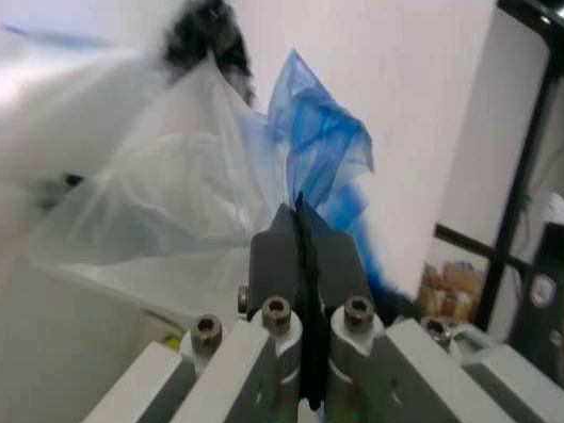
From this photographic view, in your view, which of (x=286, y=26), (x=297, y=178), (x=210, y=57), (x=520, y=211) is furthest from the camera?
(x=520, y=211)

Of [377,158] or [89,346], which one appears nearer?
[89,346]

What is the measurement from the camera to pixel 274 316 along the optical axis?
0.275 feet

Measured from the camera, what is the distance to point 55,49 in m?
0.235

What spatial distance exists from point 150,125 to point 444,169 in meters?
0.532

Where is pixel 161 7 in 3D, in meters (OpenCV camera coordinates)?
(-0.110, -0.140, 0.313)

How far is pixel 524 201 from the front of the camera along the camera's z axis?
1.316 m

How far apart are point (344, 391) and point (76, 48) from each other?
25.9cm

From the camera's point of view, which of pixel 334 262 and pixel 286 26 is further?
pixel 286 26

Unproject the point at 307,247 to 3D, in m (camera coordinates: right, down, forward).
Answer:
(0.009, 0.009, 0.115)

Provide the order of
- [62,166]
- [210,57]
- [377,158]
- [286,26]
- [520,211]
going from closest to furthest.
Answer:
1. [62,166]
2. [210,57]
3. [286,26]
4. [377,158]
5. [520,211]

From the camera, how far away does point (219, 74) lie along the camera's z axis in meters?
0.314

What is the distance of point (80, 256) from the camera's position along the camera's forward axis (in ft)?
0.883

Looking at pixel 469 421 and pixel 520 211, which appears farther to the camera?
pixel 520 211

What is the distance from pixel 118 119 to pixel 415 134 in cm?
45.5

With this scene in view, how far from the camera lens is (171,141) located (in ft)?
0.994

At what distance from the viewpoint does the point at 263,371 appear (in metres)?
0.074

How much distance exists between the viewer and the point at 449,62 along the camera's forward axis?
0.584 meters

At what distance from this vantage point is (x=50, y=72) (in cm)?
23.1

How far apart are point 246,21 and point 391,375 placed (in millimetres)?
346

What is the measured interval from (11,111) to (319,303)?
23.5 centimetres

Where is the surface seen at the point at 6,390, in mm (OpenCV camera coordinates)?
(-206, 101, 244)

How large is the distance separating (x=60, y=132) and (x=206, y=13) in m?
0.150
